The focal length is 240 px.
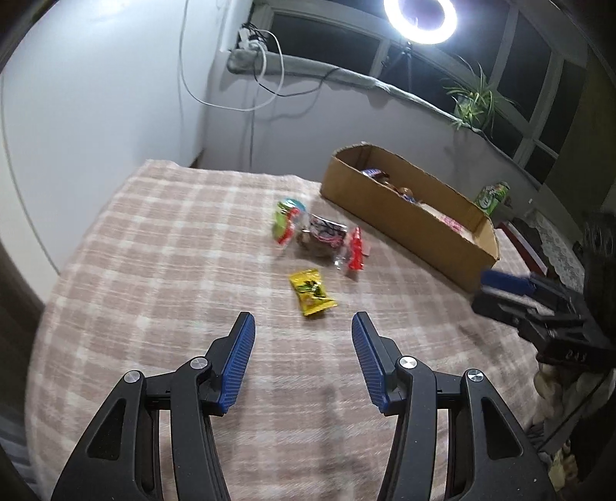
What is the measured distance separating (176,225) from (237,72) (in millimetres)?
546

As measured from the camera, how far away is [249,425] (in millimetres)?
119

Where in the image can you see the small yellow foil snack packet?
[312,293]

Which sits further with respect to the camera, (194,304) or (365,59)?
(365,59)

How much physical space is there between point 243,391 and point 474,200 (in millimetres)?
1136

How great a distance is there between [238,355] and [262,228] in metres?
0.179

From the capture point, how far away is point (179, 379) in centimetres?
6.5

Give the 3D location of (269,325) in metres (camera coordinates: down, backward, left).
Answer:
(0.053, -0.174, 0.026)

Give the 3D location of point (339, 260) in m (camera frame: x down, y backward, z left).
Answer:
(0.005, -0.242, -0.037)

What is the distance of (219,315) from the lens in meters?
0.169

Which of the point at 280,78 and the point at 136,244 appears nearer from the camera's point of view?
the point at 136,244

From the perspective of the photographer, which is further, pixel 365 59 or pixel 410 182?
pixel 365 59

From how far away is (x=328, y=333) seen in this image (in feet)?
0.595

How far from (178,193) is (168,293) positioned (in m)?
0.147

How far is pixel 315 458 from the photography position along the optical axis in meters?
0.110

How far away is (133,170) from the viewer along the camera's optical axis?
276 mm

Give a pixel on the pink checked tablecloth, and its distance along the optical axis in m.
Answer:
(162, 246), 0.199 m

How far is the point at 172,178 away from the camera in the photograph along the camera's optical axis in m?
0.272

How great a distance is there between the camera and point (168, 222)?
222mm

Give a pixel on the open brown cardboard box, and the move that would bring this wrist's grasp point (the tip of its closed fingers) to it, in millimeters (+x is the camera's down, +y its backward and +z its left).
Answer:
(408, 219), offset (-78, -129, -125)
